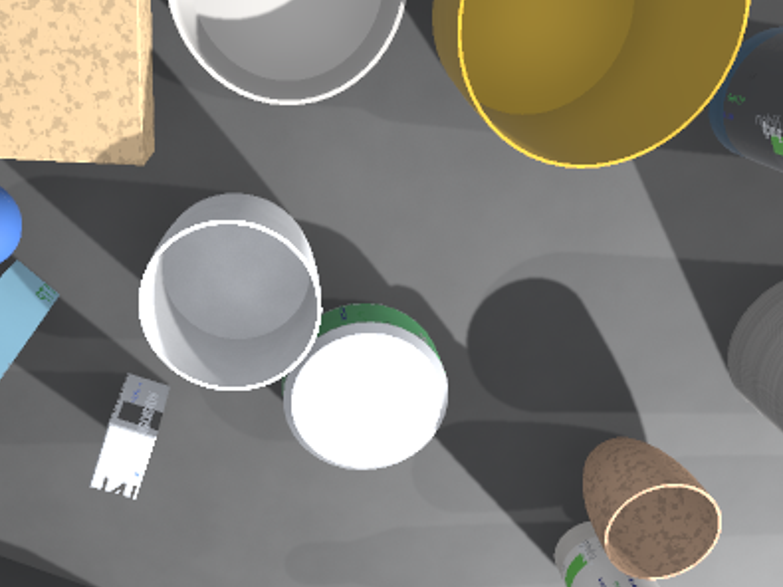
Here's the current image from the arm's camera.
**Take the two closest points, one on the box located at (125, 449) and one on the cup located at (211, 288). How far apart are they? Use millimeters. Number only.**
36

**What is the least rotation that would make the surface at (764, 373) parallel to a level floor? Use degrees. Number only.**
90

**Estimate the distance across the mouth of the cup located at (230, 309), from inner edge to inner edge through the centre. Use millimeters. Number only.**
79

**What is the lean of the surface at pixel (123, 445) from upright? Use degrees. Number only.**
90

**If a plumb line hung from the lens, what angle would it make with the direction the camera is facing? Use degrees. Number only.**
21

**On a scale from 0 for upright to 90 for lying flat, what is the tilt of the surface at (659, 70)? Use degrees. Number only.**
4

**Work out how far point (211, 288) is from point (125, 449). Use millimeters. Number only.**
92

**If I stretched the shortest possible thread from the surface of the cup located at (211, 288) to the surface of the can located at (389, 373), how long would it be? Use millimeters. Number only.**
6

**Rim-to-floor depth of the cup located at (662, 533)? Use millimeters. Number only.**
62

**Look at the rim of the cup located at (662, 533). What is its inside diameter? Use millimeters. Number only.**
57

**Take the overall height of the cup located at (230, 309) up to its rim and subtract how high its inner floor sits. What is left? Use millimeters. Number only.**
54

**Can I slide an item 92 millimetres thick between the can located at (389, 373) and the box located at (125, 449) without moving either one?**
No

